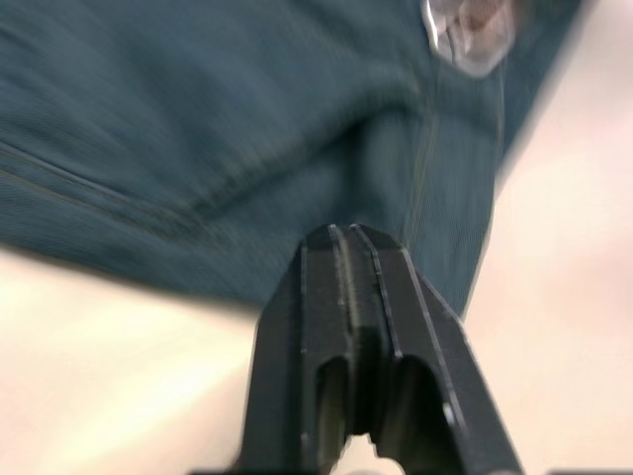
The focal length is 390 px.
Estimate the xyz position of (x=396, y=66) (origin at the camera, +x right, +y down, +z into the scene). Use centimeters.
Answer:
(4.4, -9.1, 20.8)

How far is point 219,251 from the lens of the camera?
0.475 ft

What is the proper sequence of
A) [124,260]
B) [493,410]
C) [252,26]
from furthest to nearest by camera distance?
[252,26]
[124,260]
[493,410]

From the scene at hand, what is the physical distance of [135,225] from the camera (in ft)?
0.465

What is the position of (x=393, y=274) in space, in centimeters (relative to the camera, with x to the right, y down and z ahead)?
(1.4, 0.7, 6.8)

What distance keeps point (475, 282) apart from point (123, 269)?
143mm

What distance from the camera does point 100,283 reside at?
0.446 feet

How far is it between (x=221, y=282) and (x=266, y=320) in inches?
3.27

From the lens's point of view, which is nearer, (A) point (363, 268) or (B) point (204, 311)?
(A) point (363, 268)

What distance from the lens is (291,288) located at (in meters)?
0.067

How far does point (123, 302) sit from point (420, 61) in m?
0.192

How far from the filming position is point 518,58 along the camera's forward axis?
241 millimetres

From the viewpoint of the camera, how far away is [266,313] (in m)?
0.064

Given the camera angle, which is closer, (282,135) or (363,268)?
(363,268)

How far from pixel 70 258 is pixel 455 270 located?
15.1 centimetres

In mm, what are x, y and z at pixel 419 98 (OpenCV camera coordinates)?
(56, -73, 207)

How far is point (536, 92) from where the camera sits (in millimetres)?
235

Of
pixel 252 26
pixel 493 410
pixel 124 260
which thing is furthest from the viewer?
pixel 252 26

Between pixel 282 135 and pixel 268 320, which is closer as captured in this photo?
pixel 268 320

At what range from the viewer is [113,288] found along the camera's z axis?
0.136 metres

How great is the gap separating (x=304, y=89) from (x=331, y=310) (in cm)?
14.9

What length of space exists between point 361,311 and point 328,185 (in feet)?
0.370

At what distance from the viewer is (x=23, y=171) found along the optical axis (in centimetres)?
14.0
